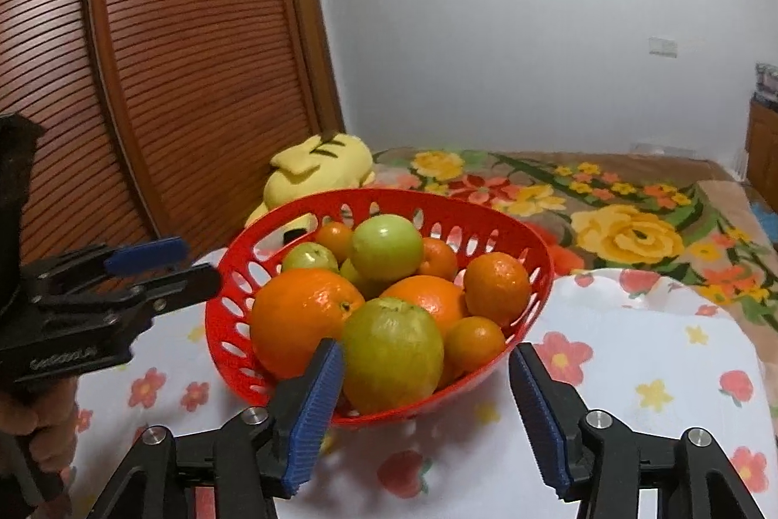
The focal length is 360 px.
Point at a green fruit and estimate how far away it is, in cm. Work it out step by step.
Pixel: (384, 243)
Endpoints: (351, 248), (423, 248)
Size in pixels = 423 - 351 = 72 px
Real size: about 5.1 cm
Distance from the camera = focal length * real size / size in pixels = 360 * 5.1 / 72 = 25.5 cm
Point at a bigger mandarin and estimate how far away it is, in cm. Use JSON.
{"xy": [303, 307], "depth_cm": 19.8}
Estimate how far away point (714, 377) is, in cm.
20.9
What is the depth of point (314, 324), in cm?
19.5
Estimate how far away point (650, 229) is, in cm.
83.5
